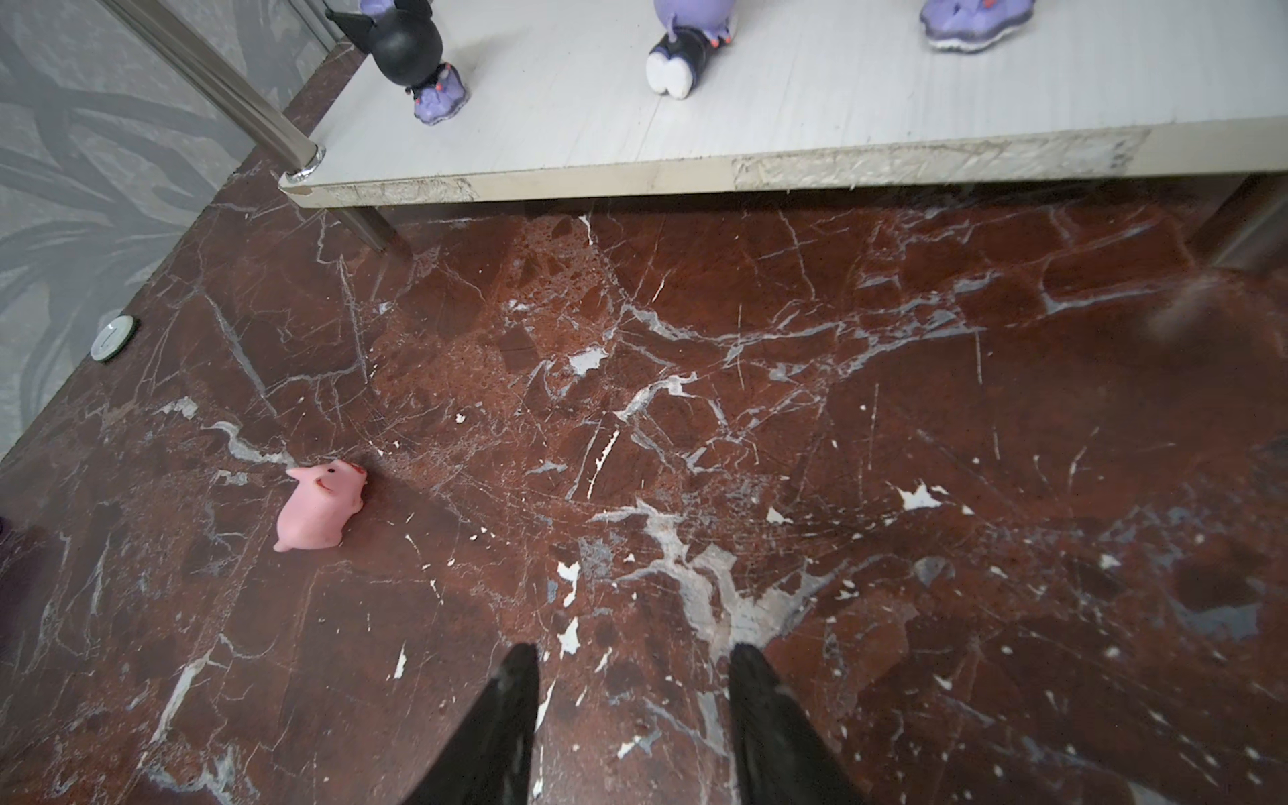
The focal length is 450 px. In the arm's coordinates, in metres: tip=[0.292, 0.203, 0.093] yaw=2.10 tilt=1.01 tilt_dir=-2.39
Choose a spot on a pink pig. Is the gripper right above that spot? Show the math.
Pink pig: at (324, 501)
Spot straight below the gripper: (707, 671)
Offset right in the picture: about -0.184 m
Offset up in the picture: about 0.070 m
Picture right, in the arm's axes = (cos(yaw), sin(yaw)) = (cos(2.10), sin(2.10)) = (-0.505, 0.863)
Picture up, in the arm's axes = (-sin(yaw), cos(yaw)) = (-0.863, -0.505)
Move = offset right * picture right + offset up * picture up = -0.184 * (-0.505, 0.863) + 0.070 * (-0.863, -0.505) = (0.033, -0.194) m
Target = tip + move = (0.292, 0.203) + (0.033, -0.194) = (0.325, 0.009) m
Length of the move = sqrt(0.033^2 + (-0.194)^2) = 0.197 m
Lined up (within 0.02 m)? 0.197 >= 0.02, so no
